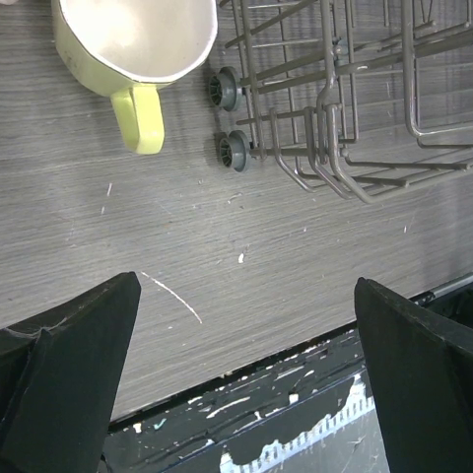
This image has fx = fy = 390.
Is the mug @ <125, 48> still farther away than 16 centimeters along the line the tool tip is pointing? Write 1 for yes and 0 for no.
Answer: 1
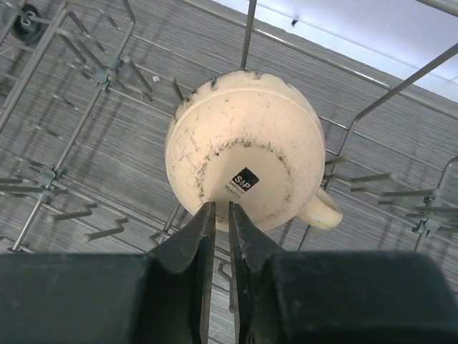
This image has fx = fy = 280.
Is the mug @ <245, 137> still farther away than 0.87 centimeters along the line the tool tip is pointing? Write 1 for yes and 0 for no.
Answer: 1
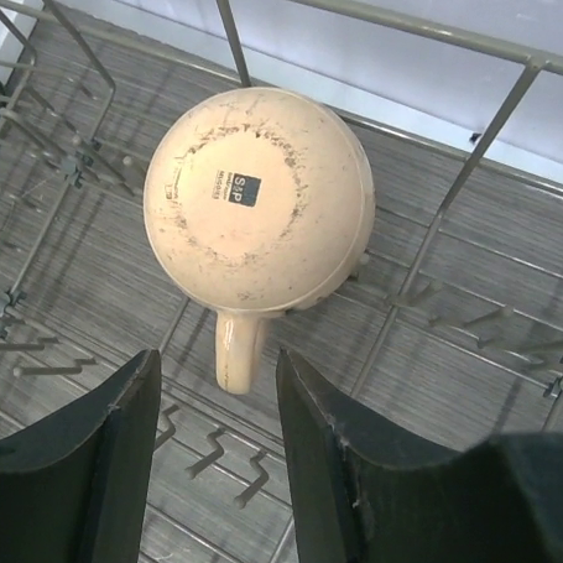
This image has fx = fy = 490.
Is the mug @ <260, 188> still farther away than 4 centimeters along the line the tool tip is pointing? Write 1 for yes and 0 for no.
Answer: 1
